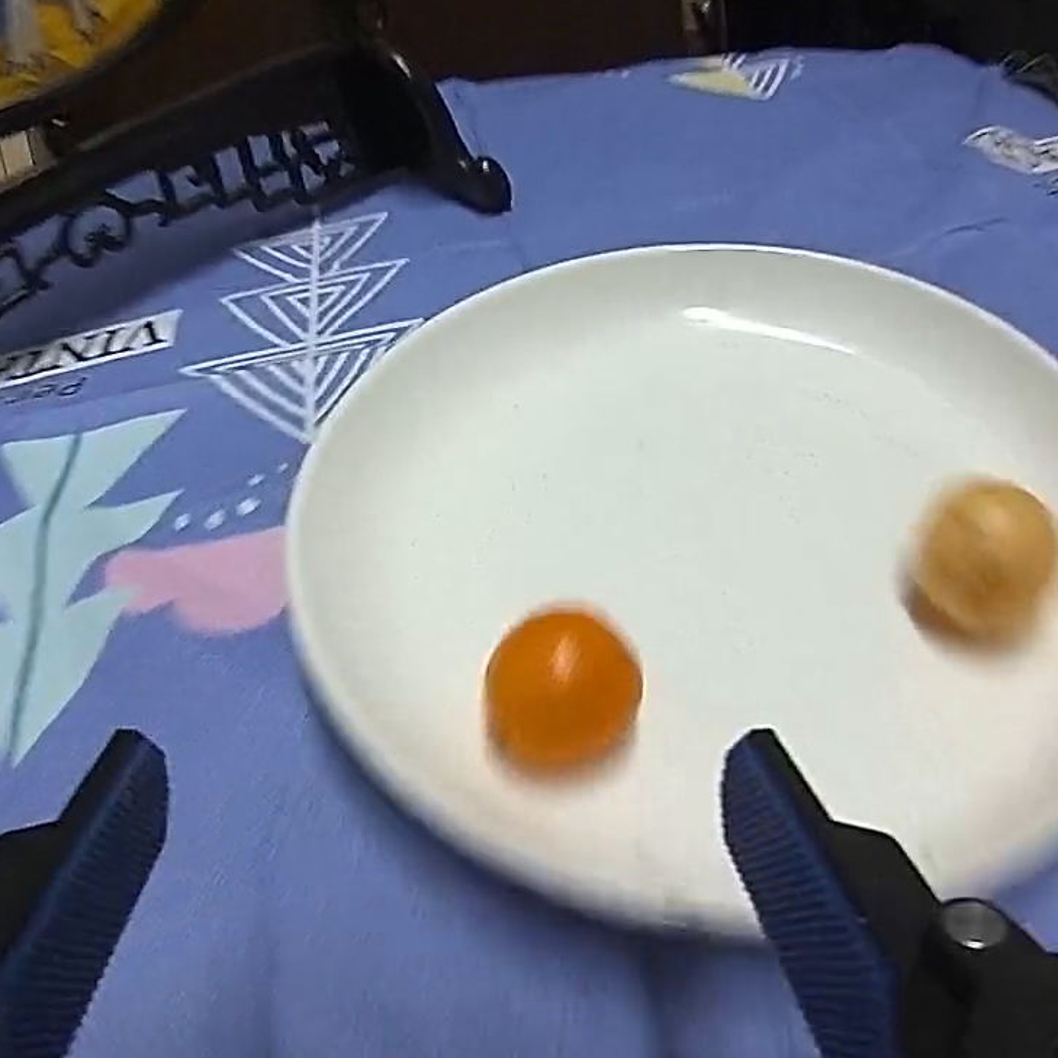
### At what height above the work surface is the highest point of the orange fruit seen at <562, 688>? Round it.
approximately 4 cm

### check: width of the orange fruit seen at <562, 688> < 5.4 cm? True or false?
true

